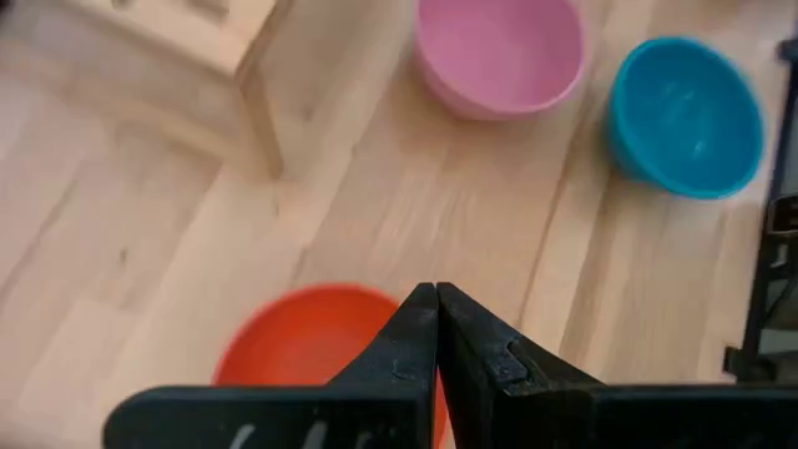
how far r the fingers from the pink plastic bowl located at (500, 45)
33.8 centimeters
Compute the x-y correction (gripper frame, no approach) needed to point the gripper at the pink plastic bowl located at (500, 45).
Right: 8.1 centimeters, then up: 8.8 centimeters
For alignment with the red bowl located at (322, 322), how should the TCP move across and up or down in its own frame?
Left: 7.2 centimeters, then down: 11.9 centimeters
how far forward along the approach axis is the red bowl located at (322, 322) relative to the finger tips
17.1 centimeters
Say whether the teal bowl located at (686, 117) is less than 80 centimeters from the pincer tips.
Yes
